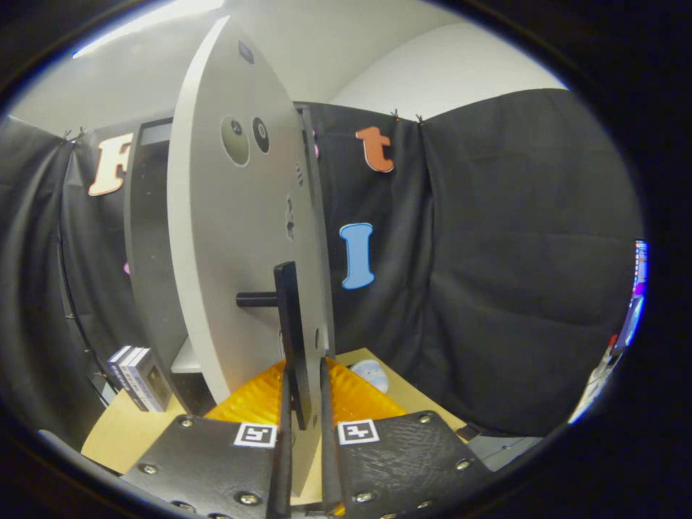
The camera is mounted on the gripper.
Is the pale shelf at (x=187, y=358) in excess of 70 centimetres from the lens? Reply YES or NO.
NO

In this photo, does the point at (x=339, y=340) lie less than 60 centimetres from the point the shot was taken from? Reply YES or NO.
NO

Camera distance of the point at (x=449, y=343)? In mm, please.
1154 millimetres

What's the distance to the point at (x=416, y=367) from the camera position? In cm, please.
133.6 centimetres

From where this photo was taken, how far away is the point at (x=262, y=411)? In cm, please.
7.6 centimetres

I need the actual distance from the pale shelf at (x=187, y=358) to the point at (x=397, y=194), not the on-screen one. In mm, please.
1134 millimetres

